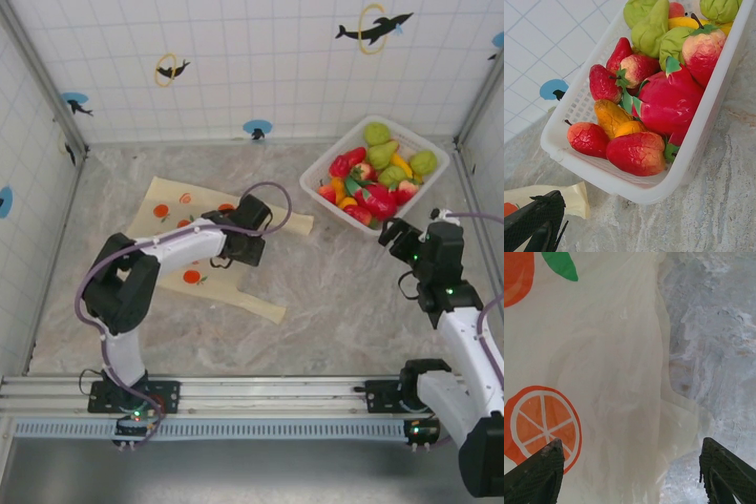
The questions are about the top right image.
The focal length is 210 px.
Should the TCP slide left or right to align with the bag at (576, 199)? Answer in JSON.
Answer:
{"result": "left"}
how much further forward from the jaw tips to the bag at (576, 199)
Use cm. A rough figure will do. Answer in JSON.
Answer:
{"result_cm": 15}
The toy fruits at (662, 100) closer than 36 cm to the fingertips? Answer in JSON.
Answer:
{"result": true}
